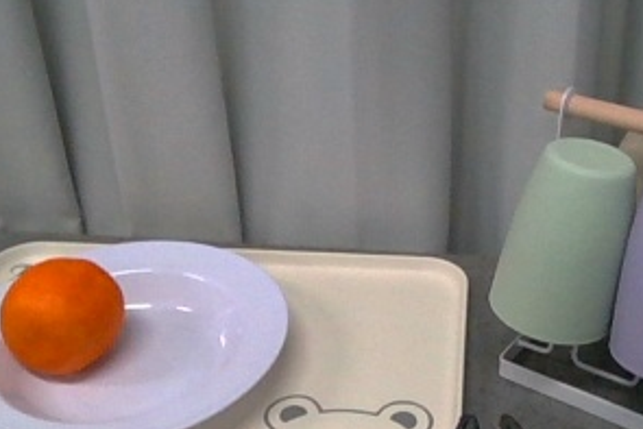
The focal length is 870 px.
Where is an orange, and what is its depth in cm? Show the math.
Location: (66, 308)
Edge pixels: (1, 316), (123, 316)
Size in the image = 123 - 1 = 122 px
True size ≈ 7.5 cm
Distance = focal length × true size / size in the image = 870 × 7.5 / 122 = 53.5 cm
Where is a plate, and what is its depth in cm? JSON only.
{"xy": [205, 312], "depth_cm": 62.9}
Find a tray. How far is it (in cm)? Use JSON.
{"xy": [365, 382], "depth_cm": 57.6}
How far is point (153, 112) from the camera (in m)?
0.677
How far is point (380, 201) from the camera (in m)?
0.699
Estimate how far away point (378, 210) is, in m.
0.703
